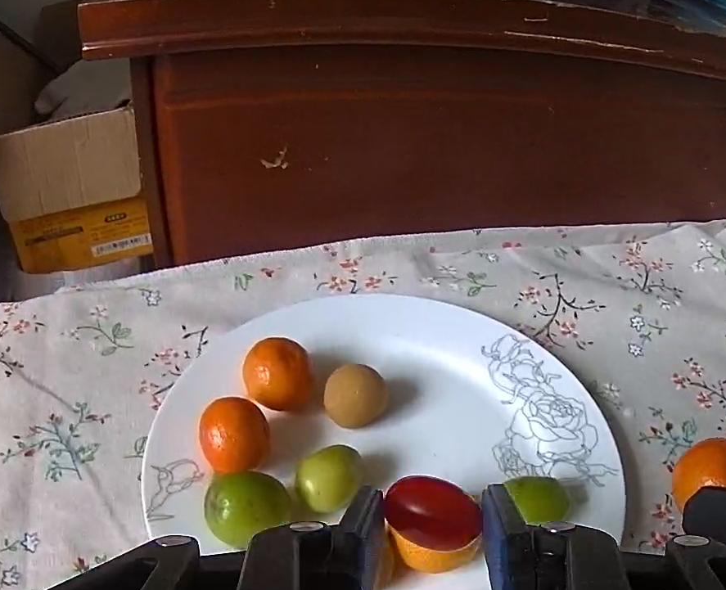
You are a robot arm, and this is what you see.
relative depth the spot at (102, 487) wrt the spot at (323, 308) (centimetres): -7.9
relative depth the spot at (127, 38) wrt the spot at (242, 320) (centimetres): -7.2
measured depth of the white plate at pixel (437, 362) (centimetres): 30.6
